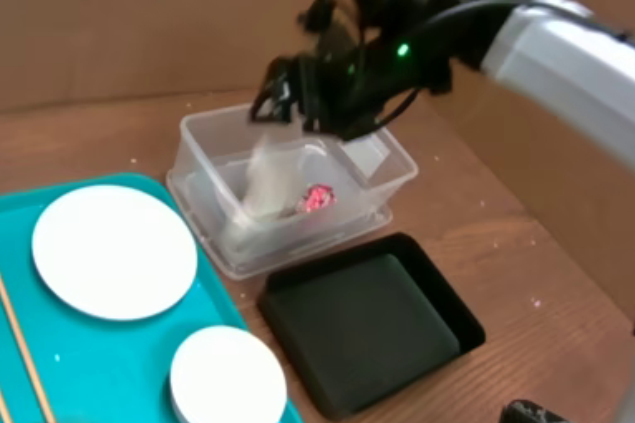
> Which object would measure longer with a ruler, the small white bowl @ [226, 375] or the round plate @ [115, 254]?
the round plate
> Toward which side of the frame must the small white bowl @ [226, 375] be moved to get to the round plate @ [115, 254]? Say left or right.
left
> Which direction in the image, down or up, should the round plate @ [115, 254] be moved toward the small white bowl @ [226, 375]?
down
